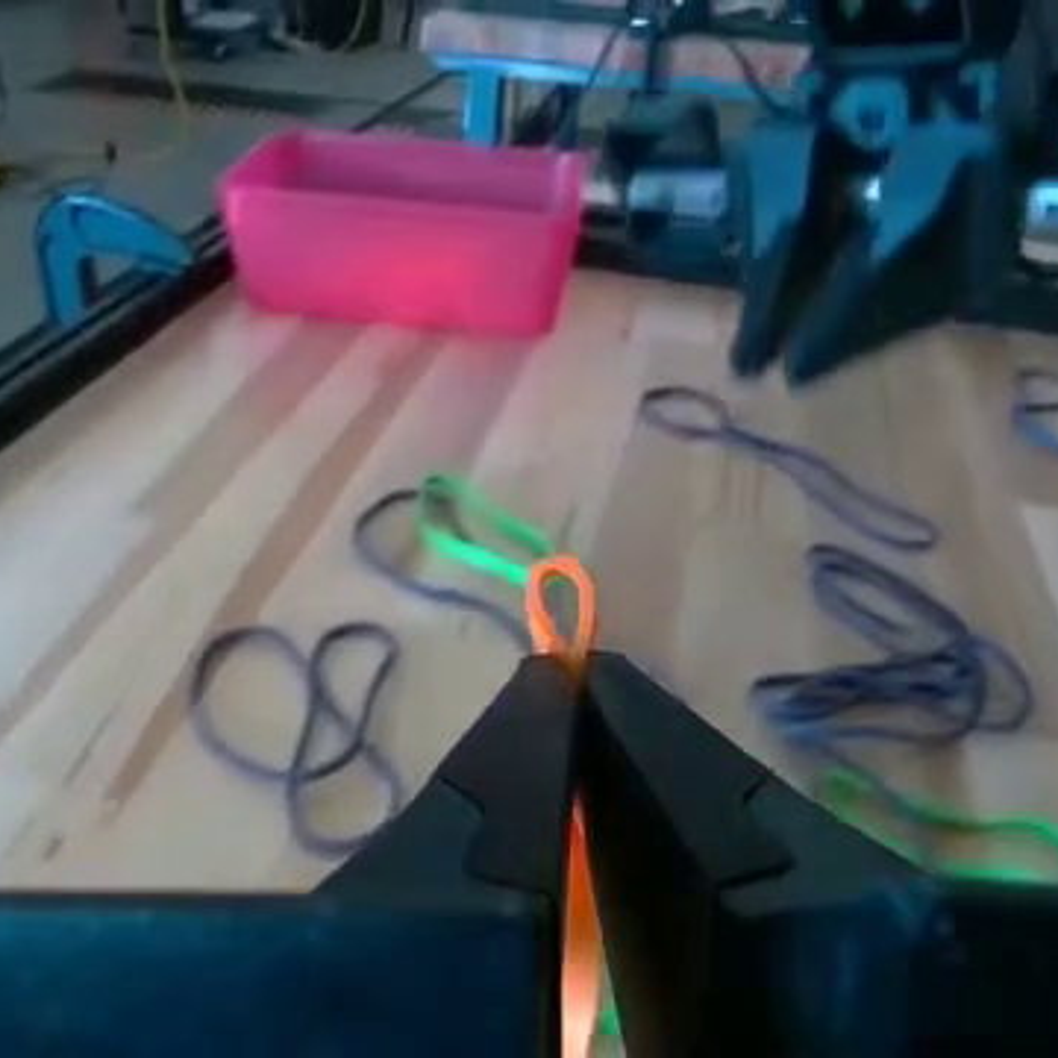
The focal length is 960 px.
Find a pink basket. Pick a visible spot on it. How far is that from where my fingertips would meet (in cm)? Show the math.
Where the fingertips would meet: at (579, 703), depth: about 11.0 cm
Pink basket: at (398, 230), depth: about 46.8 cm
Ahead = object depth - fingertip depth = 46.8 - 11.0 = 35.8 cm
Right of the fingertips: about -5.6 cm
Down from the fingertips: about -17.0 cm
Distance = sqrt(ahead^2 + right^2 + down^2) = sqrt(35.8^2 + (-5.6)^2 + (-17.0)^2) = 40.0 cm
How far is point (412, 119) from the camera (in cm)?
404.2
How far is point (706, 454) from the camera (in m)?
0.413
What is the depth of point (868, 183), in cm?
28.3
